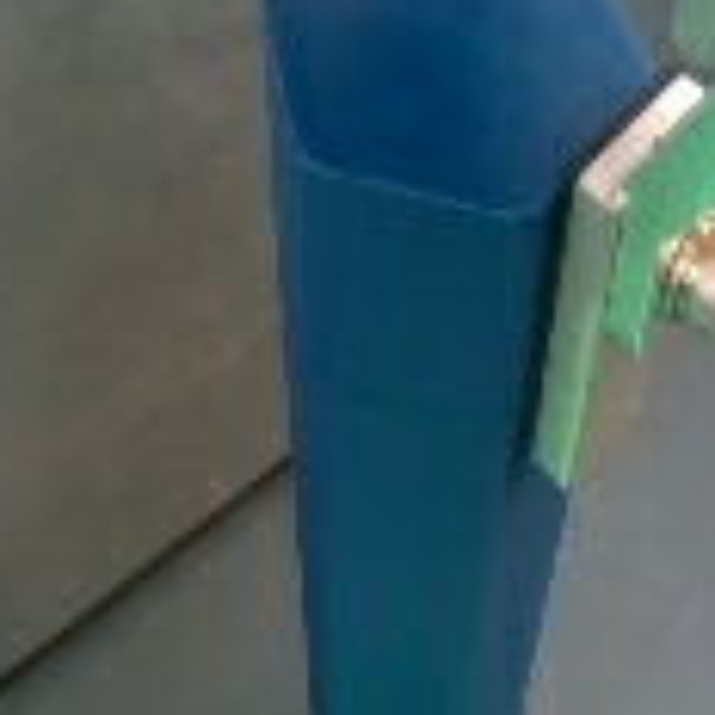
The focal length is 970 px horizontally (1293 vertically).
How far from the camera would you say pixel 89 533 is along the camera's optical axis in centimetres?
31.6

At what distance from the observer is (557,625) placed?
330 millimetres

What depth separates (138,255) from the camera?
32.8 cm

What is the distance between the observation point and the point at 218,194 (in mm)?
343

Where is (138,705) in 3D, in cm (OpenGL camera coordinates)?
(-7.0, -8.4, -30.6)

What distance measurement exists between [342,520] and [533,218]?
1.96 inches

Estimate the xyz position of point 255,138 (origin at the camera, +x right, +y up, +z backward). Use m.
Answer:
(-0.036, 0.057, -0.351)

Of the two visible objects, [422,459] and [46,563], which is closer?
[422,459]

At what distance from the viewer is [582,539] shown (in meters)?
0.351

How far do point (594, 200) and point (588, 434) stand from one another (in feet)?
0.080

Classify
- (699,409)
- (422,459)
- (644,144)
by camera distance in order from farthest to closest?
(699,409) > (422,459) > (644,144)

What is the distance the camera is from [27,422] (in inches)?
12.11

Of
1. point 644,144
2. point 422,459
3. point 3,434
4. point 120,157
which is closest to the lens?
point 644,144

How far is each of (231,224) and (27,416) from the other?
0.086 m

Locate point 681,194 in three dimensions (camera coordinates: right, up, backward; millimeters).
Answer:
(35, 13, -105)

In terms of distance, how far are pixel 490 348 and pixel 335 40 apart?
0.035 meters

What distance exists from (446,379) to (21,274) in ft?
0.724

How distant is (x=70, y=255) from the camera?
0.316 m

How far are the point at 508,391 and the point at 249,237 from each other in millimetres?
237

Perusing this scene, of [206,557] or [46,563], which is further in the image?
[206,557]

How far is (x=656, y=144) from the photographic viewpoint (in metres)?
0.108

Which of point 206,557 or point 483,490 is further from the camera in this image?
point 206,557

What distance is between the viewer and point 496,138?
0.379ft
